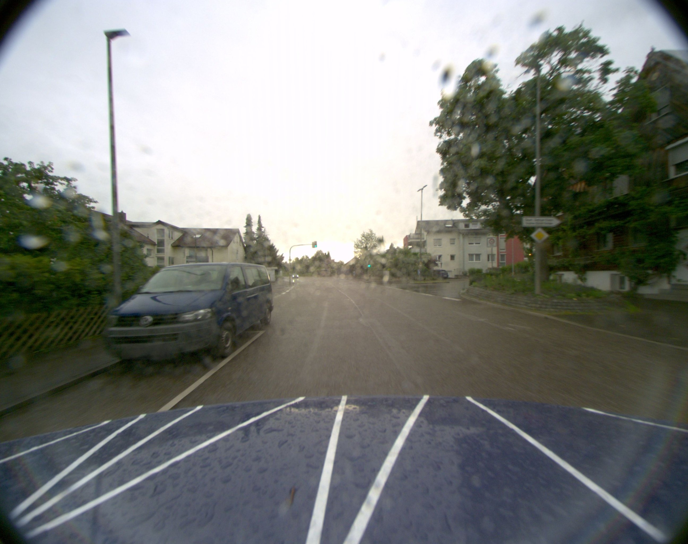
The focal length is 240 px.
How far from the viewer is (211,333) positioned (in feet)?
13.9

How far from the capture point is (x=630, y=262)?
10.5 metres

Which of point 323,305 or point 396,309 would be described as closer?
point 396,309

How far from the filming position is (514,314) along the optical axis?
25.8 ft

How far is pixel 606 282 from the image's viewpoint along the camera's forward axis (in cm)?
1216

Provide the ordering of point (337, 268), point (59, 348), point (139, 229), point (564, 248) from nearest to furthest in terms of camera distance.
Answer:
point (59, 348) → point (564, 248) → point (139, 229) → point (337, 268)

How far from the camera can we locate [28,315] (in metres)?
5.20

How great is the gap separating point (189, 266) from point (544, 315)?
42469mm

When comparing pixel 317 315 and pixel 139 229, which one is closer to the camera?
pixel 317 315

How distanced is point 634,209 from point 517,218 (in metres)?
4.09

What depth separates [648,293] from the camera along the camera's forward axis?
33.7 ft

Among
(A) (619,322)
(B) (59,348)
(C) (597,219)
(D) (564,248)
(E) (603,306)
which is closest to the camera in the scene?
(B) (59,348)

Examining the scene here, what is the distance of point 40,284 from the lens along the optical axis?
5.45 metres

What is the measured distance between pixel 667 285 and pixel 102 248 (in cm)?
2006

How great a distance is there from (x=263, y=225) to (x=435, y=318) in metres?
50.9

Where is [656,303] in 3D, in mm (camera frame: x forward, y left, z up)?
(9355, -12063, -1104)

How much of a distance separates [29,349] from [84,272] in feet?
6.92

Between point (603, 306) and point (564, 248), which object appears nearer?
point (603, 306)

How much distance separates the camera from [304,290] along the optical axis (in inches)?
941

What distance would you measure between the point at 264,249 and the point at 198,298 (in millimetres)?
43717

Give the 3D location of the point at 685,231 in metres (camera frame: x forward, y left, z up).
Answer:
(9.06, -12.74, 1.61)

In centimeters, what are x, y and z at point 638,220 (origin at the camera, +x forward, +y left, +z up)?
(1012, -1227, 227)

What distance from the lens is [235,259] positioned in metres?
41.1
